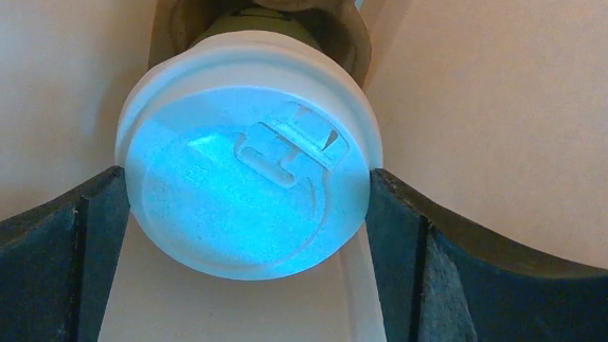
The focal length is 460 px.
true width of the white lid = 8.0 centimetres
